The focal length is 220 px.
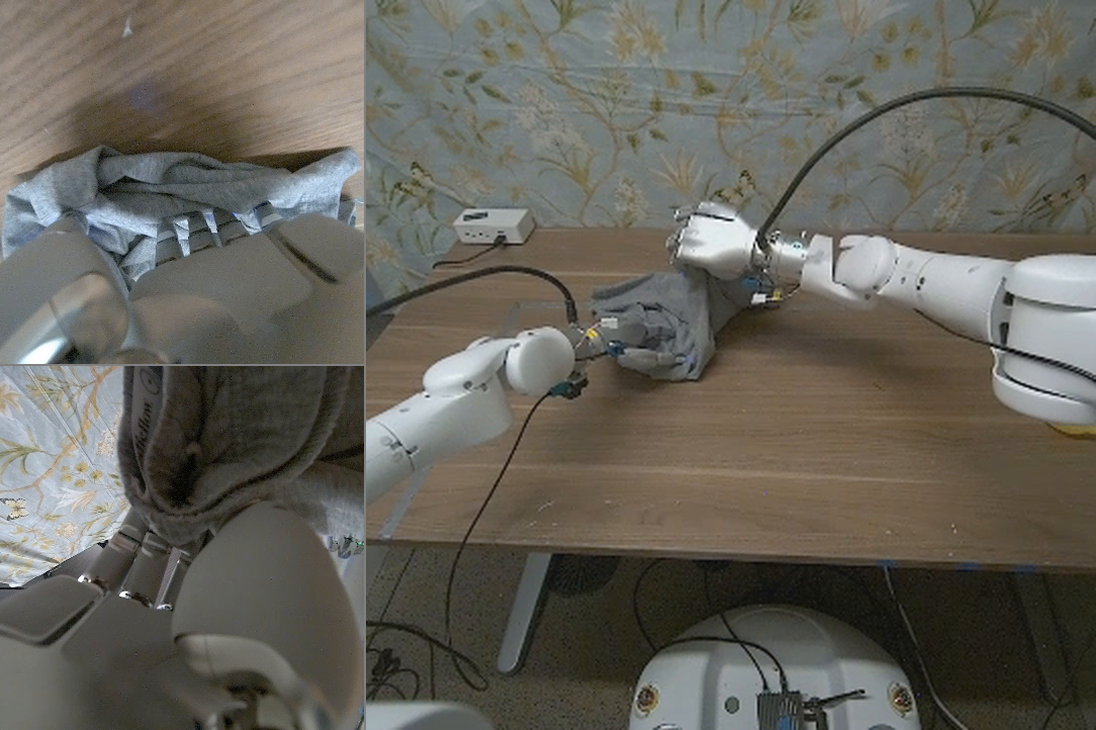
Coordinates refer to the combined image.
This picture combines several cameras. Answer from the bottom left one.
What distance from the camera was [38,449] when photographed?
1.489ft

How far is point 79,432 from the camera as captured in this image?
462 millimetres

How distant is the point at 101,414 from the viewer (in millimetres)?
452

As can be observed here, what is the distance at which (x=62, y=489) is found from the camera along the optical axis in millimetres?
571

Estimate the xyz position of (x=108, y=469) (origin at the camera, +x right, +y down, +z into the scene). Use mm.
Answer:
(-186, -185, 591)

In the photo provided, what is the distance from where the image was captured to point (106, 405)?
44.3 centimetres

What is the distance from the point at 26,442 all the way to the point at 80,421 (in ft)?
0.336

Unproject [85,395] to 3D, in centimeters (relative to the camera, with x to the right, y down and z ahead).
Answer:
(-16.7, -24.4, 40.7)

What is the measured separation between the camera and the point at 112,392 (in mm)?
426

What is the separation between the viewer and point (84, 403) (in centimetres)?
41.9

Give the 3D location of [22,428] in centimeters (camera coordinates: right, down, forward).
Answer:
(-27.4, -19.0, 40.4)

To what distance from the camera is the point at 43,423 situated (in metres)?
0.413

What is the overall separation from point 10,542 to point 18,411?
394mm

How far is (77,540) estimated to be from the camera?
0.817 m

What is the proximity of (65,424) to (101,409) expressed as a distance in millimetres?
71

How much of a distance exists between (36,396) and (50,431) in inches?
2.47
